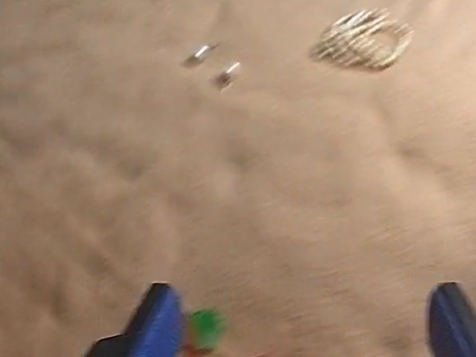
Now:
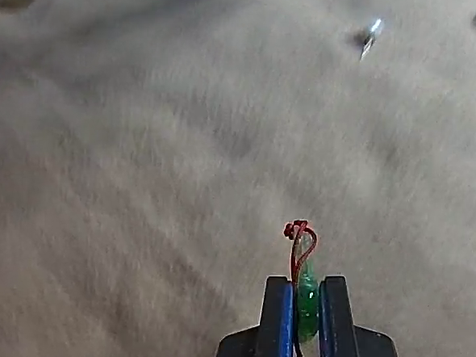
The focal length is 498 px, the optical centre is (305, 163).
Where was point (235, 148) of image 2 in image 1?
[132, 172]
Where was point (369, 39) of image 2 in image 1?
[228, 79]
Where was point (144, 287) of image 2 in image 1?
[74, 278]
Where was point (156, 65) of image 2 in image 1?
[73, 119]
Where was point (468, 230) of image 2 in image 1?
[299, 210]
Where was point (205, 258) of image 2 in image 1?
[114, 252]
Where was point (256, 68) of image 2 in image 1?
[146, 112]
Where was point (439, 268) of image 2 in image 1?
[277, 239]
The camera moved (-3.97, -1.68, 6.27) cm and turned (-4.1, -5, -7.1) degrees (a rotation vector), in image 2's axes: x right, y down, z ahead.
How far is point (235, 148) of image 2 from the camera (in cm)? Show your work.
Match in image 1: (132, 172)
Lens distortion: too large to triangulate
Estimated depth ≈ 18.7 cm
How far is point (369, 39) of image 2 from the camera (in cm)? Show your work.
Match in image 1: (228, 79)
Lens distortion: small
With the camera's turn undone = (228, 79) rotated by (4.1, 5, 7.1) degrees = (284, 37)
Parallax in x = 284 - 369 = -85 px
Pixels from centre = 284 - 305 = -21 px
Depth = (focal length · move right - pixels from centre · move ahead) / parallax = (498 · (-3.97) - (-21) · 6.27) / (-85) = (-1977.06 - (-131.67)) / (-85) = -1845.39 / (-85) = 21.7 cm
